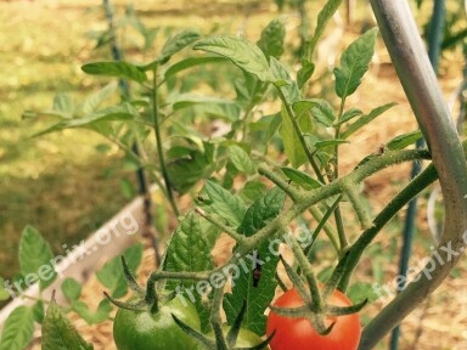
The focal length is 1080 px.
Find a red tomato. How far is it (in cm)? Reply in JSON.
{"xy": [309, 340], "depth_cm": 39.9}
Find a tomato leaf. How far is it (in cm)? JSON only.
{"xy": [255, 264], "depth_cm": 42.4}
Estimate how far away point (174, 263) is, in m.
0.452
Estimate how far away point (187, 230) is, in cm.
45.0
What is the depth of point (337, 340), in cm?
40.4
